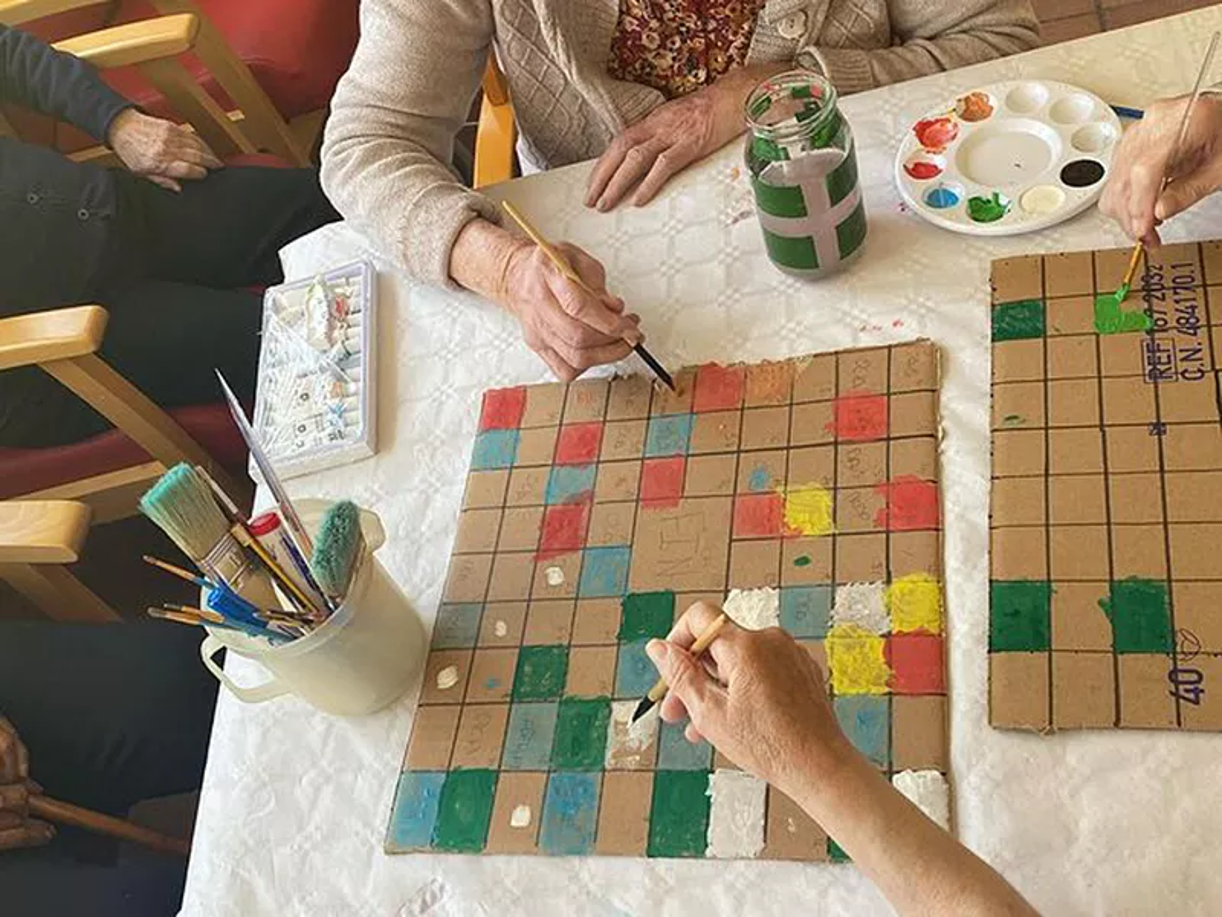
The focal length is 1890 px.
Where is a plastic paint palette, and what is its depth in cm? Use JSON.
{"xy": [1008, 158], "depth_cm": 136.0}
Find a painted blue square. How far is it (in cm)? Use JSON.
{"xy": [570, 813], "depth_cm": 117.2}
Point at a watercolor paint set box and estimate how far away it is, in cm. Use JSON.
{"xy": [318, 372], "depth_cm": 147.2}
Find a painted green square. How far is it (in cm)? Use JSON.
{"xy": [678, 813], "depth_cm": 114.9}
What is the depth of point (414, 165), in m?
1.511
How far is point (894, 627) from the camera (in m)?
1.171
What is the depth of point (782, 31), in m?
1.516
